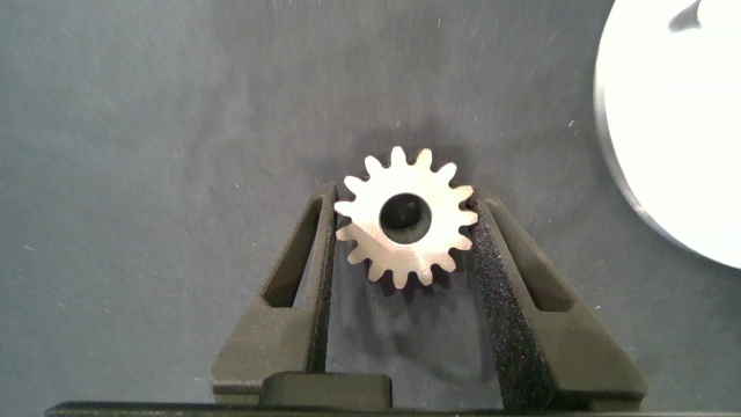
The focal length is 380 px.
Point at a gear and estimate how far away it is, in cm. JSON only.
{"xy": [431, 216], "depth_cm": 11.7}
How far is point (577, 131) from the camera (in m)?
0.14
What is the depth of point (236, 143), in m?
0.14
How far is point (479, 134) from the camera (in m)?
0.14
